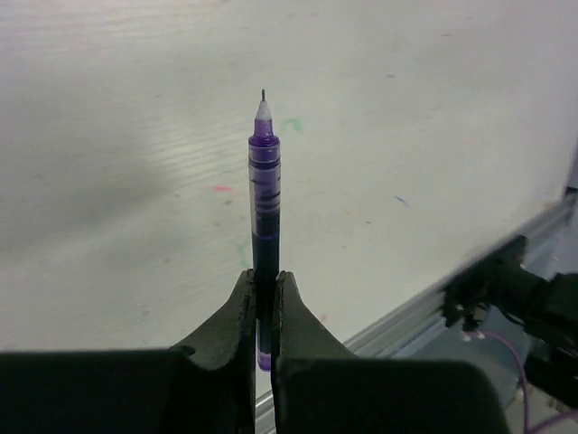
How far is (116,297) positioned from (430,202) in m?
0.300

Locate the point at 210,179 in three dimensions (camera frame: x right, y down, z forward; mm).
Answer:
(-51, -24, 212)

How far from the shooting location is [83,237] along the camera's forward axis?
181mm

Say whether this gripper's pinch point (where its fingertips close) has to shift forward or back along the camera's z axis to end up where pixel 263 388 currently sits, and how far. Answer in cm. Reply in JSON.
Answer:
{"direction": "back", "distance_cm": 10.3}

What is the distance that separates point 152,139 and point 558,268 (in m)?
0.808

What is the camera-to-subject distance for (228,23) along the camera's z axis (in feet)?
0.614

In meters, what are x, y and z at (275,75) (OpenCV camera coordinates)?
(-0.012, -0.088, 0.213)

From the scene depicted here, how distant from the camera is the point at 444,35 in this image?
29.1cm

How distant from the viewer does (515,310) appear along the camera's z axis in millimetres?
453

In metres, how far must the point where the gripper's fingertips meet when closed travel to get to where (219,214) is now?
0.089

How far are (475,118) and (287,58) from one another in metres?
0.242

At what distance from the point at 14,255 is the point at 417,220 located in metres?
0.326

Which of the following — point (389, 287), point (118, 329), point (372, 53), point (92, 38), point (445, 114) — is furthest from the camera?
point (389, 287)

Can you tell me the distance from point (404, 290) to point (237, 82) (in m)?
0.294

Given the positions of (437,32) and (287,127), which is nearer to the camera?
(287,127)

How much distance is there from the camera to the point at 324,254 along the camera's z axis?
29.6 cm

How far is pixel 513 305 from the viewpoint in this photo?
0.453m

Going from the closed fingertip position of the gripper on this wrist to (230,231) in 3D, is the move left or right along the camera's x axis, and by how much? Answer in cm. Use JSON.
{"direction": "left", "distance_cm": 3.4}

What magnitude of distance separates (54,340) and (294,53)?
0.215 metres

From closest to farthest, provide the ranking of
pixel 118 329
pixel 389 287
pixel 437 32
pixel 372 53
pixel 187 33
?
pixel 187 33, pixel 118 329, pixel 372 53, pixel 437 32, pixel 389 287

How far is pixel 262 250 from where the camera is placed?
12.1 cm

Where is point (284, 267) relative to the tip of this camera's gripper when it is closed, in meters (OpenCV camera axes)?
(0.001, 0.012, 0.125)

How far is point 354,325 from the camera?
35.9 cm

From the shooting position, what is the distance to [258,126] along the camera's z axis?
101mm

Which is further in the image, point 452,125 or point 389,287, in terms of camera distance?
point 389,287

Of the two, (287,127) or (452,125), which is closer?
(287,127)

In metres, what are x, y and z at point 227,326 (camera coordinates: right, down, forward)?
(-0.017, 0.027, 0.089)
